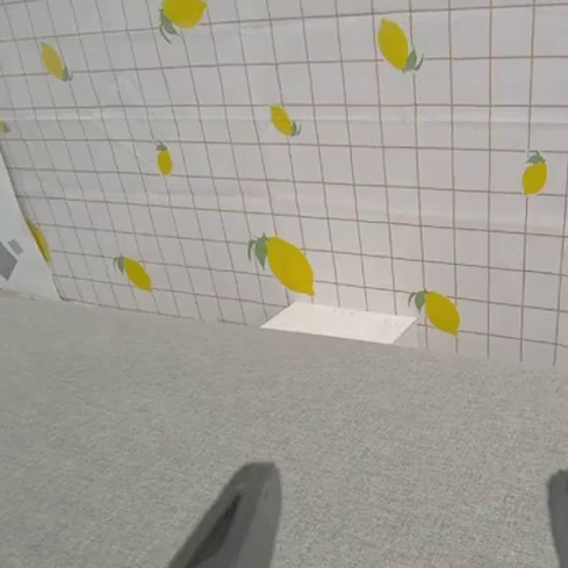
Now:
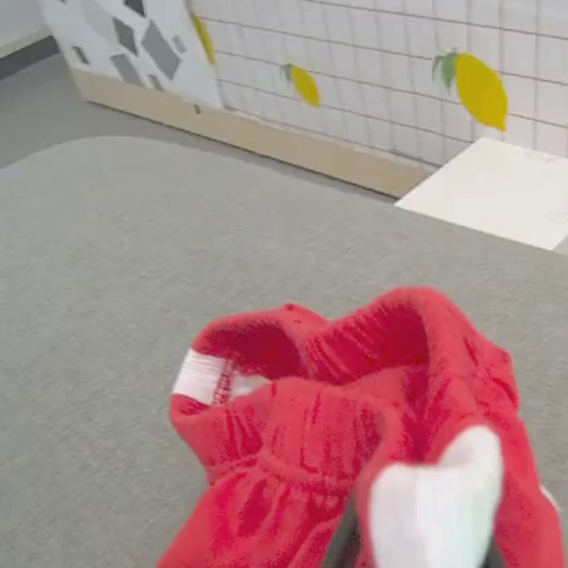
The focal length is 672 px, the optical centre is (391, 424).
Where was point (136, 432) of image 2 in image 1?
out of view
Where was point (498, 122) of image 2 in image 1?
[307, 289]
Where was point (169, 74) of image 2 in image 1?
[5, 273]
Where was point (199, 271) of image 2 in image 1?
[40, 364]
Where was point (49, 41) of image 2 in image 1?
out of view
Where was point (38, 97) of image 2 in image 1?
out of view
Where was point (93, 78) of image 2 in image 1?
out of view
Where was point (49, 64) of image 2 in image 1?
out of view
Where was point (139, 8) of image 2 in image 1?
out of view
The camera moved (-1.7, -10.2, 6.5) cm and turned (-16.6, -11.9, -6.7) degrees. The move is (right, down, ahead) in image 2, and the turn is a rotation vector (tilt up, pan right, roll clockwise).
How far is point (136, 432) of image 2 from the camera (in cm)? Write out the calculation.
Match in image 1: out of view, so can't triangulate
Depth by eye ≈ 29.4 cm
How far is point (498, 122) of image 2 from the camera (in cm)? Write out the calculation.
Match in image 1: (307, 289)
Lens distortion: small
Corrected for the turn = (307, 289) rotated by (16.6, 11.9, 6.7) degrees = (477, 66)
Parallax in y = 66 − 122 = -56 px
Pixels from centre = 66 − 424 = -358 px
Depth = (focal length × move down − pixels from centre × move ahead) ÷ parallax = (672 × (-10.2) − (-358) × 6.5) ÷ (-56) = (-6854.4 − (-2327)) ÷ (-56) = -4527.4 ÷ (-56) = 80.8 cm
